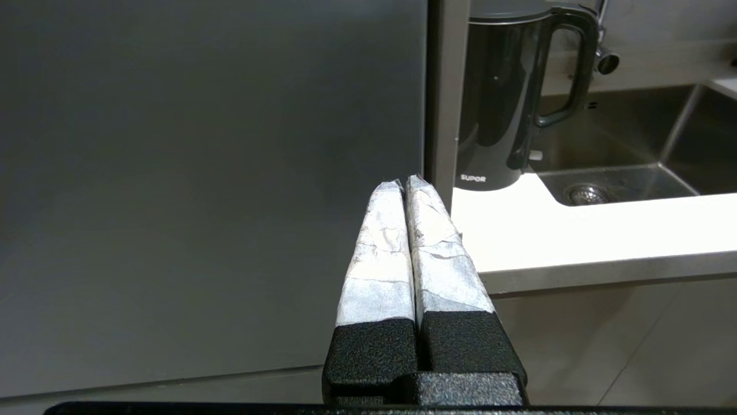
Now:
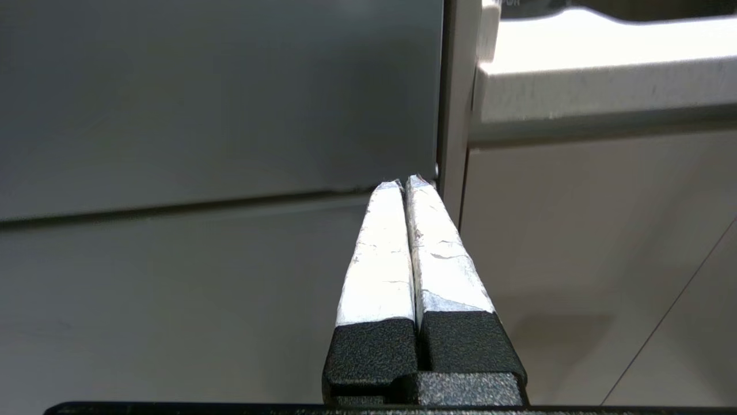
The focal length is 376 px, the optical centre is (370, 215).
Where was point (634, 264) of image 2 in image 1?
[583, 364]
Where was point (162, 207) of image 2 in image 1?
[235, 376]
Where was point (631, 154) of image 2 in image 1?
[571, 304]
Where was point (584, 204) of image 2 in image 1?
[538, 332]
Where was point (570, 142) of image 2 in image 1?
[523, 299]
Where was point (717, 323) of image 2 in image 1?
[657, 398]
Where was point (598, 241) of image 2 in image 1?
[552, 352]
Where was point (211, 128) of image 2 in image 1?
[274, 342]
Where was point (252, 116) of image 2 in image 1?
[301, 336]
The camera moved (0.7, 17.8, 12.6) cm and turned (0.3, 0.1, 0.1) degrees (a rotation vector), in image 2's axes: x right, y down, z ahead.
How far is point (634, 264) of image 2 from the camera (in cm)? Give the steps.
In image 1: (583, 364)
Lens distortion: small
Corrected for the turn = (583, 364) rotated by (-0.3, -0.1, -0.1) degrees = (583, 366)
Disparity in y = 366 - 264 = 102 px
Pixels from centre = 366 - 215 = 151 px
Depth = (focal length * move down - pixels from centre * move ahead) / disparity = (376 * 17.8 - 151 * 12.6) / 102 = (6692.8 - 1902.6) / 102 = 4790.2 / 102 = 47.0 cm
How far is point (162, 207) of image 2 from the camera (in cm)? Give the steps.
In image 1: (235, 376)
Lens distortion: small
Corrected for the turn = (235, 376) rotated by (-0.3, -0.1, -0.1) degrees = (234, 379)
Disparity in y = 379 - 207 = 172 px
Pixels from centre = 379 - 215 = 164 px
Depth = (focal length * move down - pixels from centre * move ahead) / disparity = (376 * 17.8 - 164 * 12.6) / 172 = (6692.8 - 2066.4) / 172 = 4626.4 / 172 = 26.9 cm
